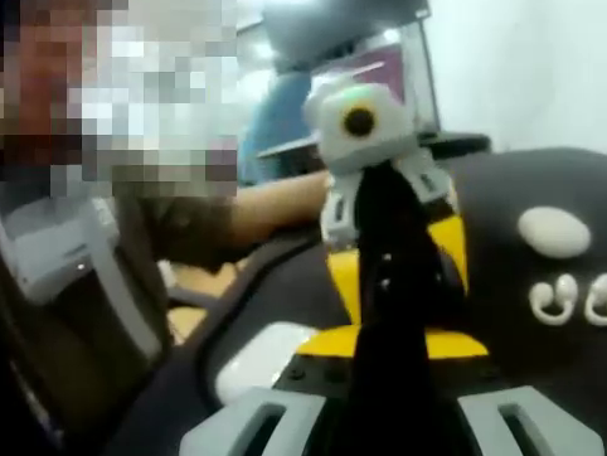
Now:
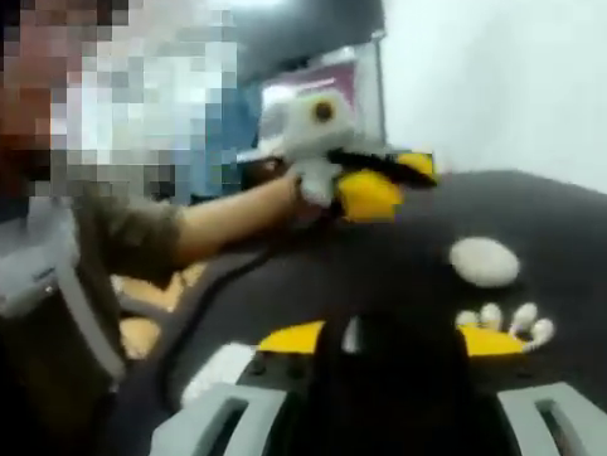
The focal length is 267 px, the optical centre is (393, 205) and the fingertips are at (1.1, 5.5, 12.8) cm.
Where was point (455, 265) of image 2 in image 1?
[525, 235]
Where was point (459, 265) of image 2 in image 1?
[529, 235]
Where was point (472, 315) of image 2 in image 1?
[548, 288]
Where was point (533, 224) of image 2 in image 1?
[598, 198]
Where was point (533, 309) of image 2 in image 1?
out of view
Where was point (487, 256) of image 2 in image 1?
[558, 226]
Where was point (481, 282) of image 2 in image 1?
[554, 253]
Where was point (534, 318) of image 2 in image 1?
out of view
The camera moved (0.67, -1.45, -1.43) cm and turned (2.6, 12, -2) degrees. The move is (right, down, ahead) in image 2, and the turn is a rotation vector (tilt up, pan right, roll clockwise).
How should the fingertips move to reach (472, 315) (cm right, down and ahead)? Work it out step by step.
Match in image 1: (548, 288)
Lens distortion: too large to triangulate
Depth by eye: about 14.9 cm
Right of the camera: about 4.9 cm
Down from the camera: about 6.8 cm
From the fingertips = (right, down, depth) - fingertips = (4.9, 6.8, 14.9) - (1.1, 5.5, 12.8) = (3.8, 1.3, 2.1) cm
Between the fingers? no
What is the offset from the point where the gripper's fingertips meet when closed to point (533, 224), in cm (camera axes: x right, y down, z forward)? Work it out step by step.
Match in image 1: (598, 198)
Lens distortion: too large to triangulate
Depth by eye: about 31.8 cm
Right of the camera: about 18.5 cm
Down from the camera: about 2.6 cm
From the fingertips = (right, down, depth) - fingertips = (18.5, 2.6, 31.8) - (1.1, 5.5, 12.8) = (17.4, -2.9, 19.0) cm
Between the fingers? no
